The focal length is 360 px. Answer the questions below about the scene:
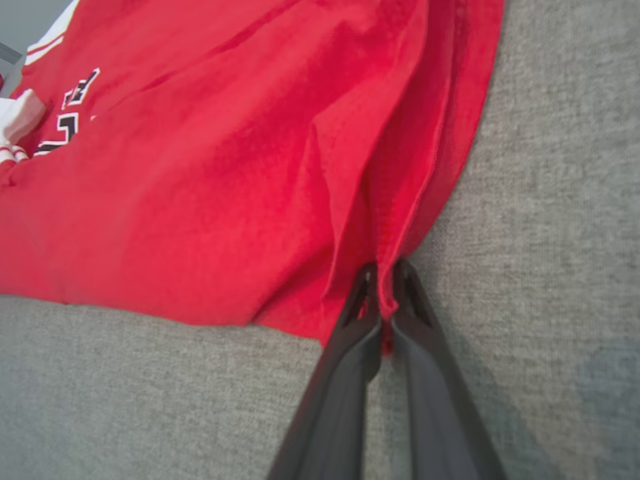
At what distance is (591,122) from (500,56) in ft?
0.099

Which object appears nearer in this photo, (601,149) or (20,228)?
(601,149)

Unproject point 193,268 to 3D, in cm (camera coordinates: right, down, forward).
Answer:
(-4.3, 1.0, 13.2)

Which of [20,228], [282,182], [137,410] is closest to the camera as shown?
[282,182]

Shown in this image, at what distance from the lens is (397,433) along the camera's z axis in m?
0.085

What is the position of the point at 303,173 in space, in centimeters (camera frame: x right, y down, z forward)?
(-0.5, -2.1, 11.5)

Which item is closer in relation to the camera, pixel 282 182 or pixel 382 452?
pixel 382 452

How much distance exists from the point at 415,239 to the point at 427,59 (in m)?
0.050

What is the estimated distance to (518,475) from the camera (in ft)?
0.227

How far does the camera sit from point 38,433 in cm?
18.6

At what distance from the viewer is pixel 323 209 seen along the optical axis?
0.355ft

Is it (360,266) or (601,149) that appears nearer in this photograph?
(601,149)

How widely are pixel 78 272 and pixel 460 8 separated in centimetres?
18.2

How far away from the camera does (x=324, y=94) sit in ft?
0.384

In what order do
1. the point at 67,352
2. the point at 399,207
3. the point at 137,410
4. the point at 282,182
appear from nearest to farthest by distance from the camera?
the point at 399,207, the point at 282,182, the point at 137,410, the point at 67,352

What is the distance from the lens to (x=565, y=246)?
7.2 cm

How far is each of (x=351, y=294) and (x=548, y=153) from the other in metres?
0.057

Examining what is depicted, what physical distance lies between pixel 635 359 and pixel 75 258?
205mm

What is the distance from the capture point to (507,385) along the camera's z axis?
73 mm

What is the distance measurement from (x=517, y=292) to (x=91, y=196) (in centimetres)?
18.7

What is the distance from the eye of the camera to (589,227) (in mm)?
70

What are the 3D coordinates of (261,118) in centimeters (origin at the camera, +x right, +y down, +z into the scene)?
(-1.9, -4.0, 12.4)

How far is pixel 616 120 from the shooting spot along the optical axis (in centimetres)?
7.1
